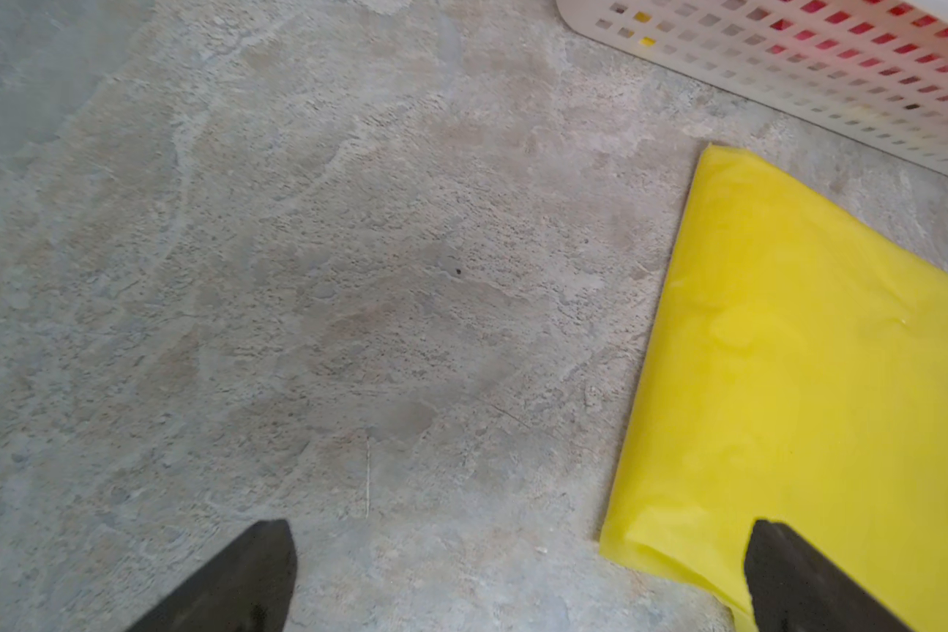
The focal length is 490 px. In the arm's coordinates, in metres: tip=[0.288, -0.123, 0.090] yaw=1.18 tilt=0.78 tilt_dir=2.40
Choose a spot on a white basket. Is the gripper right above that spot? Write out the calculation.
White basket: pixel (817, 20)
Spot straight below the gripper: (452, 467)
Offset right in the picture ≈ 0.106 m
Offset up in the picture ≈ 0.138 m
Picture right, in the arm's axes = (cos(yaw), sin(yaw)) = (cos(1.18), sin(1.18)) = (0.381, 0.925)
Picture up, in the arm's axes = (-sin(yaw), cos(yaw)) = (-0.925, 0.381)
Move = offset right × picture right + offset up × picture up = 0.106 × (0.381, 0.925) + 0.138 × (-0.925, 0.381) = (-0.087, 0.151) m
New position = tip + move = (0.288, -0.123) + (-0.087, 0.151) = (0.201, 0.028) m
Distance to move = √((-0.087)² + 0.151²) = 0.174 m
Lined up (within 0.02 m)? 0.174 ≥ 0.02, so no
